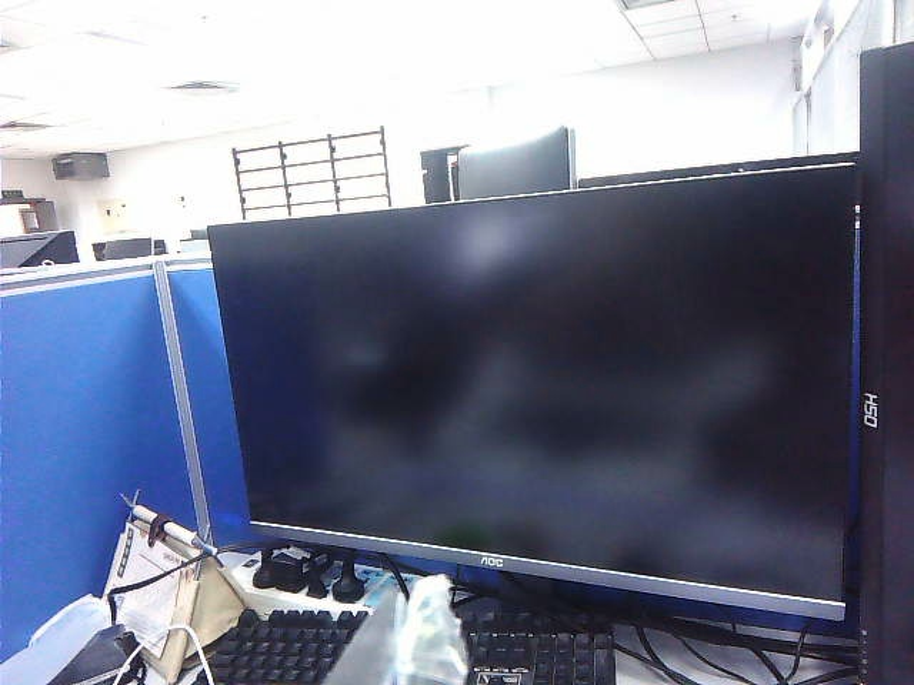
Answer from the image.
### Given a 800 millimetres finger opening, is the monitor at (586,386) narrow enough?
Yep.

### What horizontal direction, left or right, takes the keyboard at (290,648) to the monitor in this picture?
Right.

### To get the keyboard at (290,648) onto the monitor, is the required image direction down or up?
Up.

